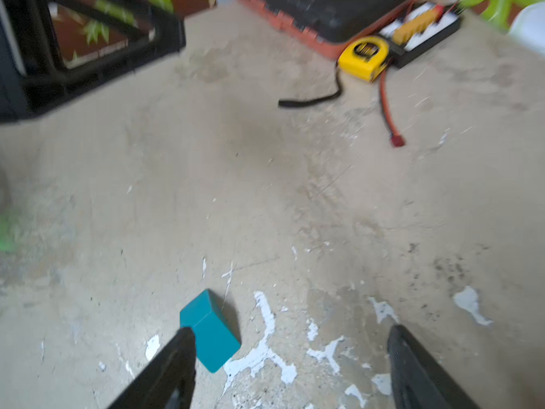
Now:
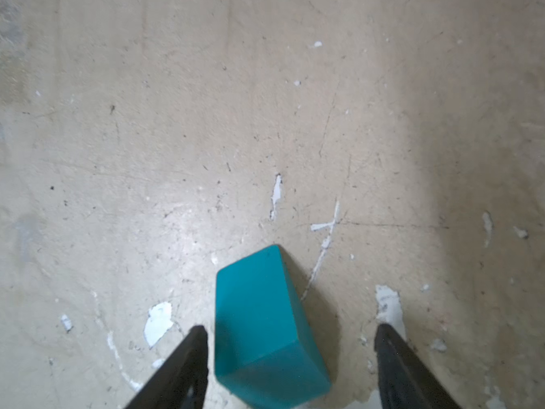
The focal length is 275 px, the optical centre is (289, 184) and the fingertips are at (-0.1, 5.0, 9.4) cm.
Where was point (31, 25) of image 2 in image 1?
[77, 225]
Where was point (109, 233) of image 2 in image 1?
[123, 311]
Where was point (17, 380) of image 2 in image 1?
out of view
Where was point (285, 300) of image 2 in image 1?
[212, 312]
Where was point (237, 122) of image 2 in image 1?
[183, 240]
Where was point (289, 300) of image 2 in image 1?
[213, 312]
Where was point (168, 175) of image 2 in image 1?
[152, 273]
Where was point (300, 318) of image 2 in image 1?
[222, 318]
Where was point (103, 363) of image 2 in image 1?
[123, 380]
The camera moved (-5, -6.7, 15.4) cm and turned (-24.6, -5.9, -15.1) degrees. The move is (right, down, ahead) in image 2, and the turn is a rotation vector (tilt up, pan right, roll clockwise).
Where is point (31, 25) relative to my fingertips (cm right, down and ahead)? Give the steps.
In image 1: (77, 225)
Lens distortion: small
With the camera's turn undone = (77, 225) rotated by (24.6, 5.9, 15.1) degrees = (118, 53)
Shift in x = 118 - 31 = 87 px
Pixels from centre = 118 - 289 = -171 px
Depth = (focal length * move right - pixels from centre * move ahead) / shift = (275 * (-5) - (-171) * 15.4) / 87 = (-1375 - (-2633.4)) / 87 = 1258.4 / 87 = 14.5 cm
Right of the camera ≈ -13.7 cm
Down from the camera ≈ -8.0 cm
From the fingertips = (right, down, depth) - fingertips = (-13.7, -8.0, 14.5) - (-0.1, 5.0, 9.4) = (-13.6, -13.0, 5.1) cm
If I closed now, would that point be between the fingertips? no
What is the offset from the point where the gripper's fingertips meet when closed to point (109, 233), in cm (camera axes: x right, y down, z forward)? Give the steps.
In image 1: (123, 311)
Lens distortion: small, but non-square pixels can throw off triangulation
Depth ≈ 12.6 cm
Right of the camera ≈ -8.3 cm
Down from the camera ≈ 2.1 cm
From the fingertips = (right, down, depth) - fingertips = (-8.3, 2.1, 12.6) - (-0.1, 5.0, 9.4) = (-8.2, -2.9, 3.2) cm
If I closed now, would that point be between the fingertips? no
